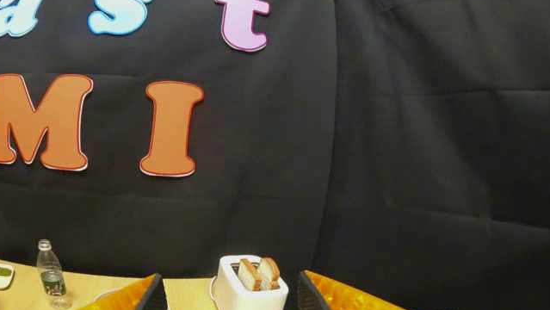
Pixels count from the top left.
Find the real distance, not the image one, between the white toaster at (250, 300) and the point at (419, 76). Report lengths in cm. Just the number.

76.9

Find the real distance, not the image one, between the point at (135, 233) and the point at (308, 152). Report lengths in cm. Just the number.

61.6

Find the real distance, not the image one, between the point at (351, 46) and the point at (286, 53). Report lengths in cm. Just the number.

25.5

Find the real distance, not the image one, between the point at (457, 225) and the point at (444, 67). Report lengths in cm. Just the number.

46.0

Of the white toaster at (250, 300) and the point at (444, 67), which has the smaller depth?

white toaster at (250, 300)

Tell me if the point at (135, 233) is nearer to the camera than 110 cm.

yes

